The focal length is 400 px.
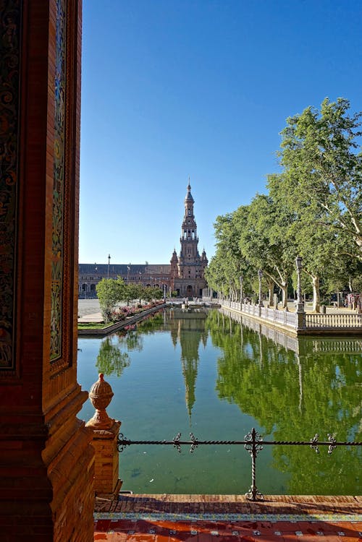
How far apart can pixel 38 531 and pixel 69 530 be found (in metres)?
0.36

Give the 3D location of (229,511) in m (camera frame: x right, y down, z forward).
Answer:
(0.54, 2.71, 4.45)

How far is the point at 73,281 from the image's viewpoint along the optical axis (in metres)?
3.43

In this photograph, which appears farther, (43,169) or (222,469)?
(222,469)

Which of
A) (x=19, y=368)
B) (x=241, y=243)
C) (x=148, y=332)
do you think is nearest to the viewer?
(x=19, y=368)

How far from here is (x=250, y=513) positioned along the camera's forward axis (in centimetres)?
439

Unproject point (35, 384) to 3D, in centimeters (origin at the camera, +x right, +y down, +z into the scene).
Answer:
(-95, 75, 259)

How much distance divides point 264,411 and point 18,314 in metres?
7.85

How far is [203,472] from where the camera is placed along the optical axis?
6270mm

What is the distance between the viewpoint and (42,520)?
2.50 metres

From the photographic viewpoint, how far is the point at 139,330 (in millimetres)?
26516

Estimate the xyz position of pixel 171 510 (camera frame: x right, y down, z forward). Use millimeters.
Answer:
(-101, 2686, 4434)

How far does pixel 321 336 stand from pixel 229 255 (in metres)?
25.0

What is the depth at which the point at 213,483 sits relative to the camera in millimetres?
5906

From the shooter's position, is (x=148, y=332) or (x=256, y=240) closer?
(x=148, y=332)

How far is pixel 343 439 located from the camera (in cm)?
746

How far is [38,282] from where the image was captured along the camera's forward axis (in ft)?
8.72

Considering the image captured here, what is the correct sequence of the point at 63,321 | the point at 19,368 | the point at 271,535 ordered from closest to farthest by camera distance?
the point at 19,368
the point at 63,321
the point at 271,535

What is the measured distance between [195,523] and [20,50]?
461cm

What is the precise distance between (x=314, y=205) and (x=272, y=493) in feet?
60.8

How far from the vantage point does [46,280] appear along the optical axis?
107 inches

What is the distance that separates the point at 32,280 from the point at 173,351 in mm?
15441

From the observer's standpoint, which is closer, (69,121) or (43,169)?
(43,169)
